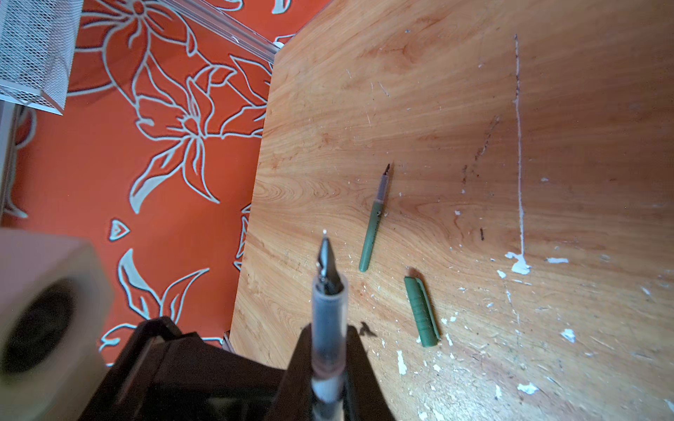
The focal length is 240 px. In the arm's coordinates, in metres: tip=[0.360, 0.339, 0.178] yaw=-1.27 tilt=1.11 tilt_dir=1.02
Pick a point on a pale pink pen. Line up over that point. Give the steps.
Pale pink pen: pixel (329, 320)
Where the gripper would land: (486, 305)
Error right in the picture ≈ 0.025 m, ignoring height (the point only appears left of the landing spot because of the viewpoint)
Error up in the picture ≈ 0.011 m, ignoring height (the point only appears below the landing spot because of the viewpoint)
Picture right, in the arm's axes = (cos(yaw), sin(yaw)) = (cos(-1.27), sin(-1.27)) = (0.296, -0.955)
Picture up, in the arm's axes = (-sin(yaw), cos(yaw)) = (0.955, 0.296)
Move = error right * picture right + error up * picture up = 0.025 * (0.296, -0.955) + 0.011 * (0.955, 0.296) = (0.018, -0.021) m
Target = tip + move = (0.360, 0.339) + (0.018, -0.021) = (0.378, 0.318) m
Length of the move = sqrt(0.018^2 + (-0.021)^2) = 0.028 m
Lined up before the move (within 0.02 m)? 0.028 >= 0.02, so no
